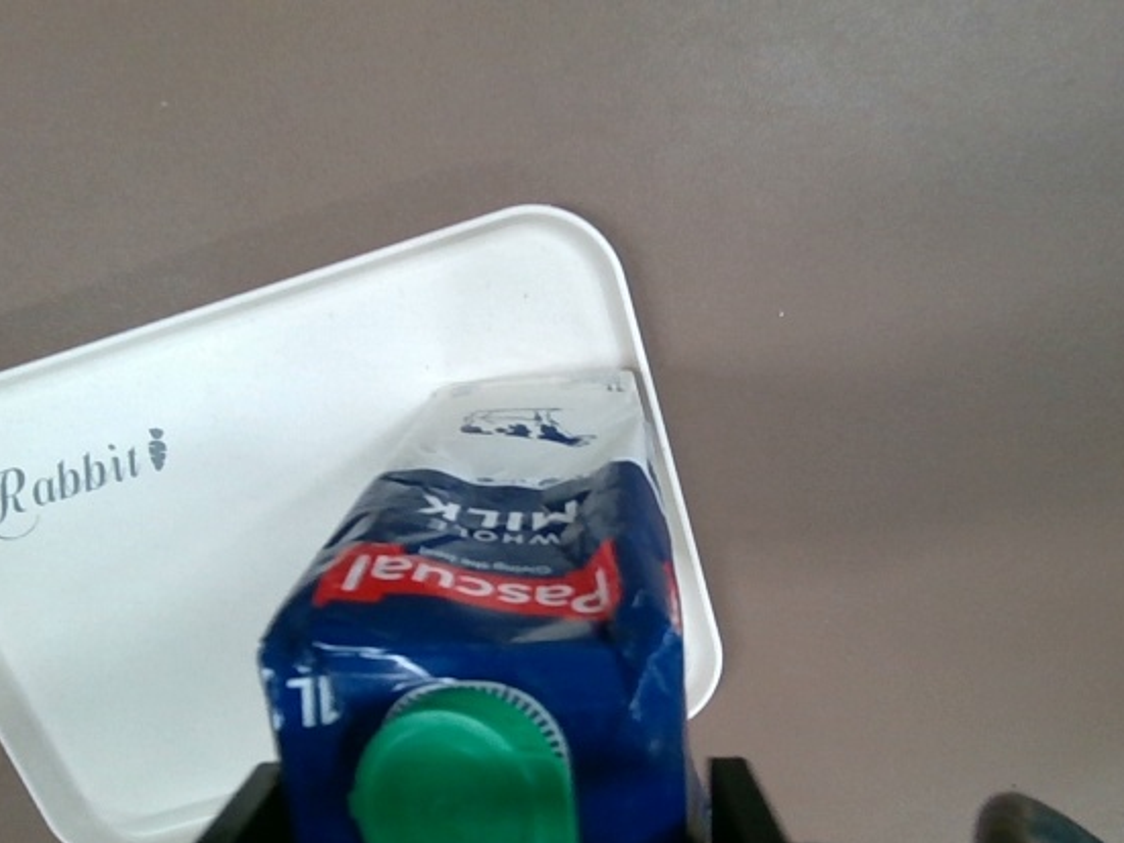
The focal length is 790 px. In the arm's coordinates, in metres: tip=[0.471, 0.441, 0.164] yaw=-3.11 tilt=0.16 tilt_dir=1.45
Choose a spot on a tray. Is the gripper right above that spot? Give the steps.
Tray: at (143, 613)
Spot straight below the gripper: (503, 780)
Offset right in the image ≈ -0.162 m
Offset up in the image ≈ -0.033 m, after correcting for the viewing angle (in raw pixels, the point is above the landing spot)
Image right, in the arm's axes = (cos(yaw), sin(yaw)) = (cos(-3.11), sin(-3.11)) = (-1.000, -0.032)
Image up, in the arm's axes = (-sin(yaw), cos(yaw)) = (0.032, -1.000)
Move = offset right × image right + offset up × image up = -0.162 × (-1.000, -0.032) + (-0.033) × (0.032, -1.000) = (0.161, 0.038) m
Goal = tip + move = (0.471, 0.441) + (0.161, 0.038) = (0.632, 0.479) m
Distance to move = √(0.161² + 0.038²) = 0.165 m
Lined up (within 0.02 m)? 0.165 ≥ 0.02, so no
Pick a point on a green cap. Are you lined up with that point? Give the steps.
Green cap: at (460, 797)
Spot straight below the gripper: (503, 780)
Offset right in the image ≈ -0.003 m
Offset up in the image ≈ 0.025 m, after correcting for the viewing angle (in raw pixels, the point is below the landing spot)
Image right, in the arm's axes = (cos(yaw), sin(yaw)) = (cos(-3.11), sin(-3.11)) = (-1.000, -0.032)
Image up, in the arm's axes = (-sin(yaw), cos(yaw)) = (0.032, -1.000)
Move = offset right × image right + offset up × image up = -0.003 × (-1.000, -0.032) + 0.025 × (0.032, -1.000) = (0.004, -0.025) m
Goal = tip + move = (0.471, 0.441) + (0.004, -0.025) = (0.475, 0.416) m
Distance to move = √(0.004² + (-0.025)²) = 0.025 m
Lined up (within 0.02 m)? 0.025 ≥ 0.02, so no
